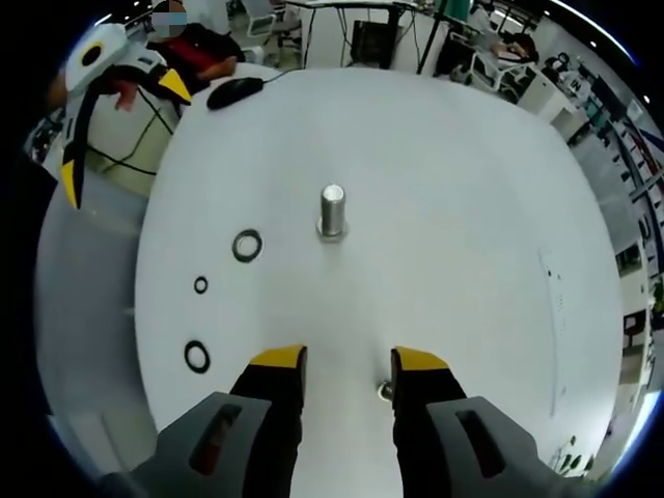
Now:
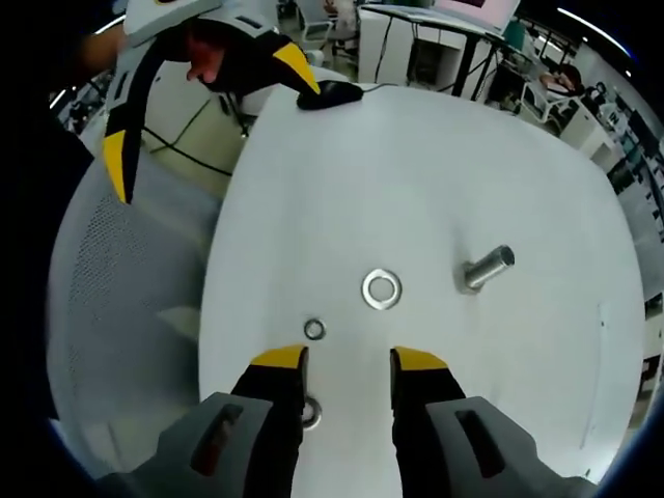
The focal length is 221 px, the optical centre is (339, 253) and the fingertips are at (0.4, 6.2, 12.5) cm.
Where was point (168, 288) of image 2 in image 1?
[114, 281]
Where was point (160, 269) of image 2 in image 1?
[107, 265]
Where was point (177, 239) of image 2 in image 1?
[118, 239]
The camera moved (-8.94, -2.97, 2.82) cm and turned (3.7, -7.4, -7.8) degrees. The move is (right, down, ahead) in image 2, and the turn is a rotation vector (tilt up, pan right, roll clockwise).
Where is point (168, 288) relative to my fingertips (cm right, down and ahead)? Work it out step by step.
In image 1: (114, 281)
Lens distortion: too large to triangulate
Depth by eye ≈ 16.6 cm
Right of the camera ≈ -16.8 cm
Down from the camera ≈ 3.4 cm
Offset = (right, down, depth) − fingertips = (-16.8, 3.4, 16.6) − (0.4, 6.2, 12.5) = (-17.2, -2.8, 4.1) cm
Would the fingertips close on that exact spot? no
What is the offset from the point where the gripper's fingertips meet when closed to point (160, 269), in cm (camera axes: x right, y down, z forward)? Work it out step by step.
In image 1: (107, 265)
Lens distortion: too large to triangulate
Depth by eye ≈ 16.0 cm
Right of the camera ≈ -17.3 cm
Down from the camera ≈ 1.5 cm
Offset = (right, down, depth) − fingertips = (-17.3, 1.5, 16.0) − (0.4, 6.2, 12.5) = (-17.7, -4.7, 3.5) cm
Would the fingertips close on that exact spot? no
